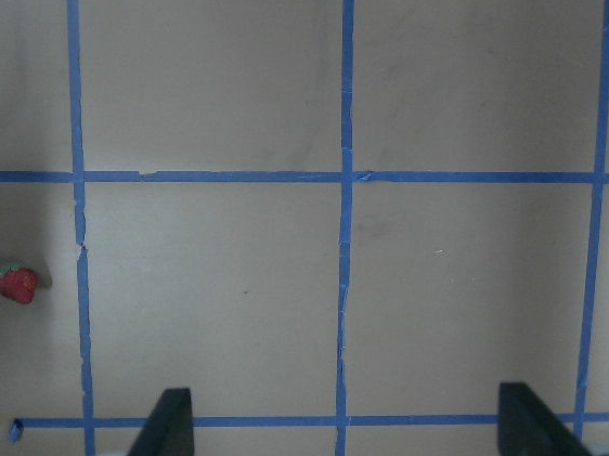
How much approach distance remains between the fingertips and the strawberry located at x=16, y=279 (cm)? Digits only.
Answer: 27.0
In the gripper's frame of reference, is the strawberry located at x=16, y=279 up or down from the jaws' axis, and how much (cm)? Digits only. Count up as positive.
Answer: -2.6
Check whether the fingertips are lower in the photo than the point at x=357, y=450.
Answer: no
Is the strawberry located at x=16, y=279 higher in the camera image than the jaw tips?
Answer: yes
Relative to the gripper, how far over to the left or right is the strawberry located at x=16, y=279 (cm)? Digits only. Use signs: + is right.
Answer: -26.3
